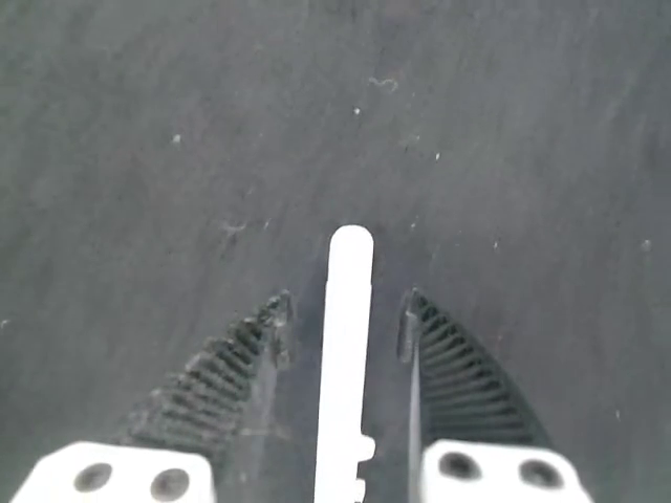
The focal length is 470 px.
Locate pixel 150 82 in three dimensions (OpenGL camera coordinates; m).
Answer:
(-0.048, 0.042, -0.119)

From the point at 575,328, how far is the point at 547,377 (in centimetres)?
1.8

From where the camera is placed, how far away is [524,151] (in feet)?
0.430

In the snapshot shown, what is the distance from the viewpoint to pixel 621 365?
0.151 meters

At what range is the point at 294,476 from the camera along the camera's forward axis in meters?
0.150

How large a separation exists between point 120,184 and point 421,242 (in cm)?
8.3

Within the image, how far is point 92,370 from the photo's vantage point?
0.444ft

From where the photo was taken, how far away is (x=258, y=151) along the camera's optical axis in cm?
12.5

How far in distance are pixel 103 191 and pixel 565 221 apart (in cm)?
12.8

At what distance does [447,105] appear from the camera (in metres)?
0.126

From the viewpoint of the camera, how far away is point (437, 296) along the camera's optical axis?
0.139 m

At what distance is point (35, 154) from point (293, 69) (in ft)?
0.226

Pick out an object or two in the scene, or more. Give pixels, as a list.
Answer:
- white bar (348,357)

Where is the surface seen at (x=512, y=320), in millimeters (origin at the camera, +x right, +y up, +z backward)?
(51, -21, -143)

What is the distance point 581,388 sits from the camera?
15.1cm
